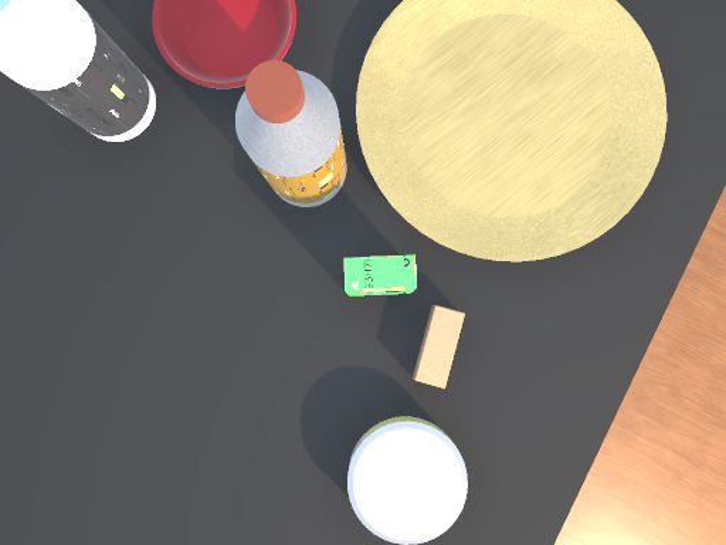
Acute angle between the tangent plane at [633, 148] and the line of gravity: 66 degrees
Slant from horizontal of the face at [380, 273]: 0 degrees
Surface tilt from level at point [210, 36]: 0 degrees
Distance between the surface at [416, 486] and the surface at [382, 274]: 15 cm
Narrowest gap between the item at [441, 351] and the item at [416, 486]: 3 cm
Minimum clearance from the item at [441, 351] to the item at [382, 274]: 2 cm
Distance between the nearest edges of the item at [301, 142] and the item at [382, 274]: 5 cm
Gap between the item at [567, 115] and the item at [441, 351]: 4 cm
